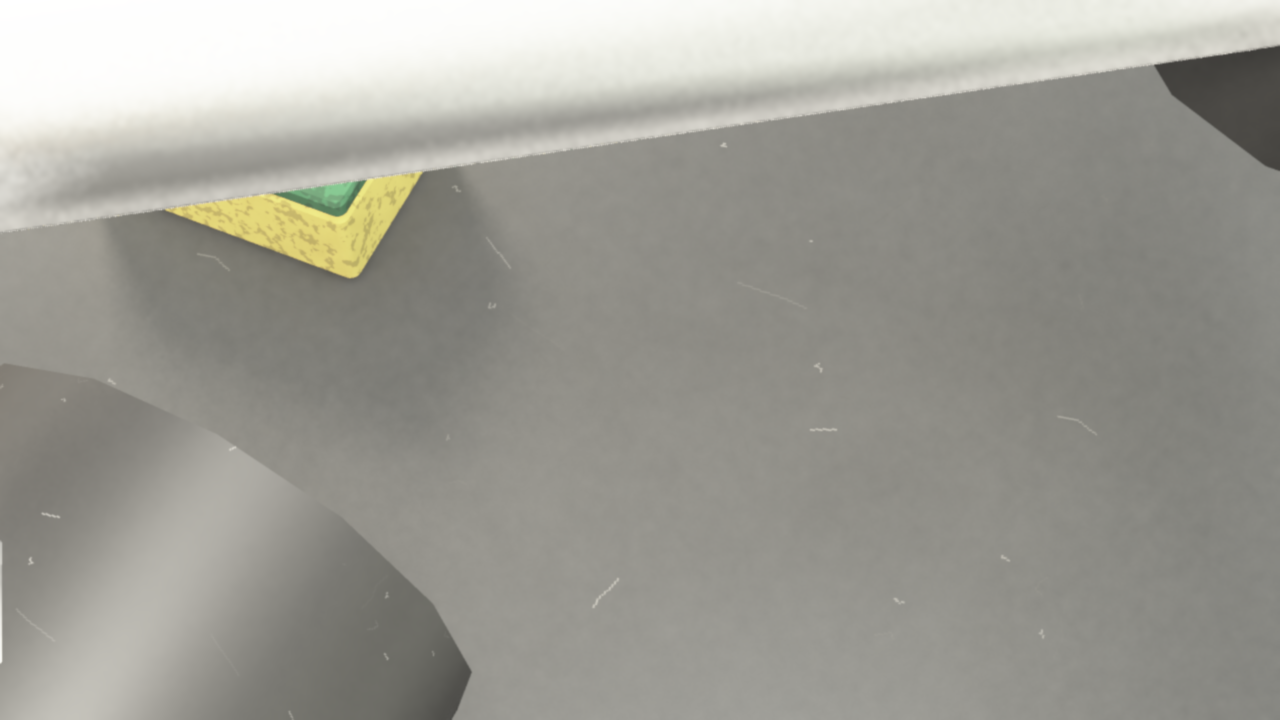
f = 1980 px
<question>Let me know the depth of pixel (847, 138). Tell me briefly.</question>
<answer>Roughly 57.6cm from the viewpoint.</answer>
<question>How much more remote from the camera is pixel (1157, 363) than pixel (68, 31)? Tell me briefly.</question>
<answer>31.1cm, approximately.</answer>
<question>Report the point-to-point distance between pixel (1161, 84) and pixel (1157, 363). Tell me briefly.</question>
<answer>Roughly 9.9cm.</answer>
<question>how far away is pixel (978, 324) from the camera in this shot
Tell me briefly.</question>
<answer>Roughly 54.2cm.</answer>
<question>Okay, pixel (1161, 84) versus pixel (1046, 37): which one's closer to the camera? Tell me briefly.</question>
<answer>Pixel (1046, 37) is the nearer one.</answer>
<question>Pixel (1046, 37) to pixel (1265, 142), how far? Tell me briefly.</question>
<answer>It comes to 7.2cm.</answer>
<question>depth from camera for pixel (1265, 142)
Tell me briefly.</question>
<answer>It's 32.8cm away.</answer>
